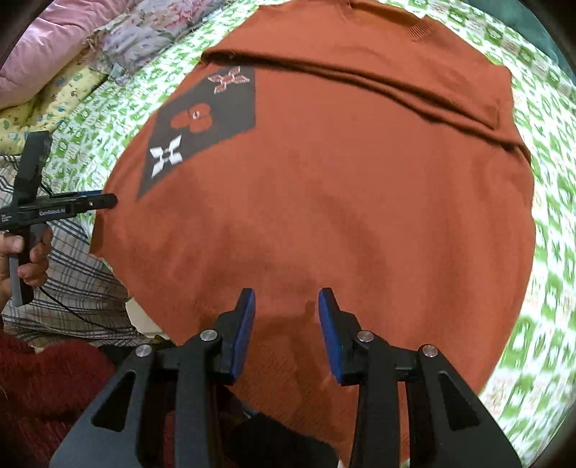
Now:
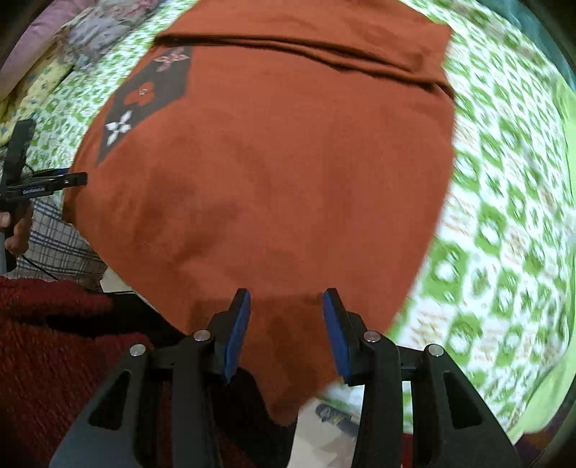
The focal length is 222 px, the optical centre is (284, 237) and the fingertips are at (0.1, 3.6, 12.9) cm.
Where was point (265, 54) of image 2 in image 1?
[345, 89]
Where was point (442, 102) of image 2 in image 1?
[523, 165]
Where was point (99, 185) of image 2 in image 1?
[141, 224]
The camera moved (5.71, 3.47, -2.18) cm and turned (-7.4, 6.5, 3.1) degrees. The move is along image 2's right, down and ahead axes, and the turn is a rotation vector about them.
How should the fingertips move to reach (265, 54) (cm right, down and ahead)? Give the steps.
In image 1: (345, 89)
Lens distortion: too large to triangulate
Depth by eye ≈ 19.6 cm
Right of the camera ≈ -2.3 cm
Down from the camera ≈ -21.7 cm
Offset = (right, down, depth) - fingertips = (-2.3, -21.7, 19.6) - (0.1, 3.6, 12.9) = (-2.4, -25.3, 6.7) cm
Would closing now pinch that exact spot? no
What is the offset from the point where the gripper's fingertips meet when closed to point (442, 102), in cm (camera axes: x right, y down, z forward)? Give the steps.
In image 1: (523, 165)
Lens distortion: too large to triangulate
Depth by eye ≈ 14.4 cm
Right of the camera ≈ 15.3 cm
Down from the camera ≈ -13.2 cm
Offset = (right, down, depth) - fingertips = (15.3, -13.2, 14.4) - (0.1, 3.6, 12.9) = (15.2, -16.8, 1.5) cm
Would closing now pinch that exact spot? no
